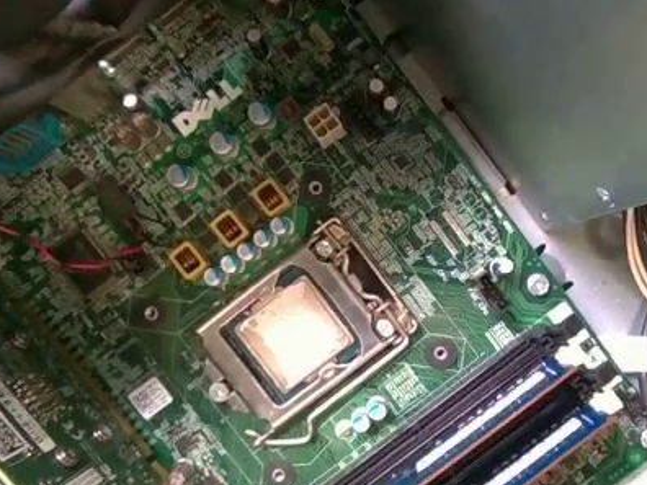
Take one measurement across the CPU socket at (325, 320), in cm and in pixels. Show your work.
True size ~ 6.9 cm
Edges: (233, 398), (380, 276)
Size in the image = sqrt((380 - 233)**2 + (398 - 276)**2) = 191 px
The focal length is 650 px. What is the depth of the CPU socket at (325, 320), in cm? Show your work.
Distance = focal length * true size / size in the image = 650 * 6.9 / 191 = 23.5 cm
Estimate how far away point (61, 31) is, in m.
0.162
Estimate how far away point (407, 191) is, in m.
0.233
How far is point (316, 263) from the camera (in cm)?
23.0
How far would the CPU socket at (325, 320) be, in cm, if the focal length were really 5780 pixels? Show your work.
Distance = focal length * true size / size in the image = 5780 * 6.9 / 191 = 208.8 cm
